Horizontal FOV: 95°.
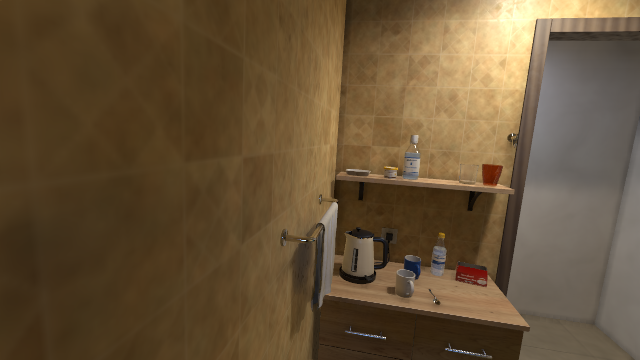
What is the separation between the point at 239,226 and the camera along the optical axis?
490mm

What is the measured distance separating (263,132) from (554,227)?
9.684 feet

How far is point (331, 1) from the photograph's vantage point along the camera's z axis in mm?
1106

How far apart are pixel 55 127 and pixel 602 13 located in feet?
6.32

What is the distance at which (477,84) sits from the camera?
1.42 m

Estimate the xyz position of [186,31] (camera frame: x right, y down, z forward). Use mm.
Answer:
(-146, -162, 320)

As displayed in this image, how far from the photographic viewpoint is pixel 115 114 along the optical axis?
0.796 feet

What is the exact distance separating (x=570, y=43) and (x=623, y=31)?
132.2 cm

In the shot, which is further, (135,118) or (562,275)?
(562,275)

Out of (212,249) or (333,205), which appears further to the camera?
(333,205)

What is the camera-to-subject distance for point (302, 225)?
945mm

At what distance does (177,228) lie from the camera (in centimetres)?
33.3

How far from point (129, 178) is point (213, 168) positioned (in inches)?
5.43

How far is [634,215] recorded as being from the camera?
2.28m

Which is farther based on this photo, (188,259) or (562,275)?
(562,275)

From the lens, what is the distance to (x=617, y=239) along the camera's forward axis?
2.42 meters

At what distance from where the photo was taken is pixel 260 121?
54.0cm

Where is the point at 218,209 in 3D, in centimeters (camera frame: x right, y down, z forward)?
(-14.5, 4.2, 41.8)

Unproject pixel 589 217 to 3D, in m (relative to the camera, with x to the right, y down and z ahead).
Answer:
(2.273, 0.316, 2.472)

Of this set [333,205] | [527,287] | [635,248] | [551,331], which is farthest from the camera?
[527,287]

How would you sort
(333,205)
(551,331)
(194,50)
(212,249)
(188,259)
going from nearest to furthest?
(194,50) → (188,259) → (212,249) → (333,205) → (551,331)

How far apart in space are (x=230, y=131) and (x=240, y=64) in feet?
0.35

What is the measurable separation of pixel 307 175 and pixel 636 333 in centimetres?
292.6
